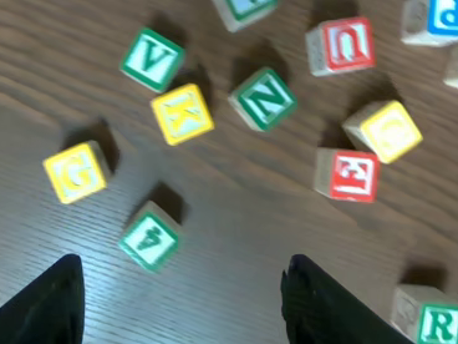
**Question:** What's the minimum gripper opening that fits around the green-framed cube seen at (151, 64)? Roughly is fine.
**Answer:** 0.03 m.

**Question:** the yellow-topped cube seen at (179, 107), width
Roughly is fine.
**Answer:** 0.03 m.

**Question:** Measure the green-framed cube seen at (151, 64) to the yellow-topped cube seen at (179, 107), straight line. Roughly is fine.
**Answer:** 0.03 m.

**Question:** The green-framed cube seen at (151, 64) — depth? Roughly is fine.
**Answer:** 0.25 m.

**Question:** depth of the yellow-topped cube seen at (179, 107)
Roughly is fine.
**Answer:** 0.25 m.

